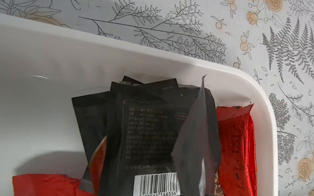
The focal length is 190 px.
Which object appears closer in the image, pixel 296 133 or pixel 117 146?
pixel 117 146

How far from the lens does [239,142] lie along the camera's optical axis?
0.158 meters

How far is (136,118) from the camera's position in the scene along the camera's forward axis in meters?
0.139

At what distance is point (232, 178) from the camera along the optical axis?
0.550 feet

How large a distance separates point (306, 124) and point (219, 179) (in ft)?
0.561

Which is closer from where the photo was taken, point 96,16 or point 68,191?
point 68,191

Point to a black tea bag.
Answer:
(200, 138)

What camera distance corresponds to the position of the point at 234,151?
164 mm

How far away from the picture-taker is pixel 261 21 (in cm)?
24.4

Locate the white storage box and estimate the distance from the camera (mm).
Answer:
[264,103], 153 mm

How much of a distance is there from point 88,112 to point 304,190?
283 mm

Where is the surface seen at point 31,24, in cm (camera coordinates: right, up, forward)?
(-6.6, 3.8, 12.4)

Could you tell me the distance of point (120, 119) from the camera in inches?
5.45

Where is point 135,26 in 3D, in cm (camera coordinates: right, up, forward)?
(-2.0, 6.9, 20.5)

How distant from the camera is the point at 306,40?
262 millimetres

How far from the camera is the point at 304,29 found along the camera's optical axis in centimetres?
26.4

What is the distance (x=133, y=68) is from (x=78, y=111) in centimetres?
4.6

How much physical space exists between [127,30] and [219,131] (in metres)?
0.133
